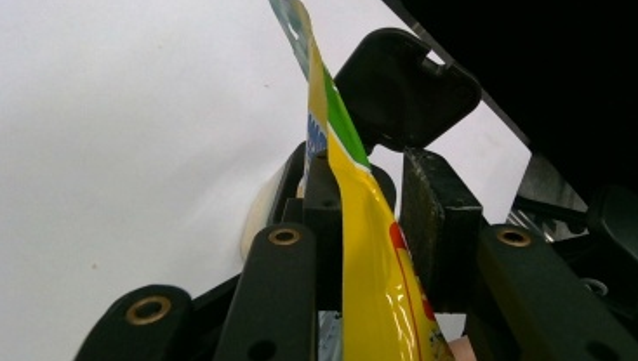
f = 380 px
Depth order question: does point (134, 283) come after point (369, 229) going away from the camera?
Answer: yes
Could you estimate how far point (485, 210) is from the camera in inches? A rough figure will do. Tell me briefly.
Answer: Estimated at 15 inches.
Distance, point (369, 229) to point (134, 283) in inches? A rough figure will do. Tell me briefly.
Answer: About 8 inches apart.
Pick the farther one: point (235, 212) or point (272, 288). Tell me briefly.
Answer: Point (235, 212), it's more distant.
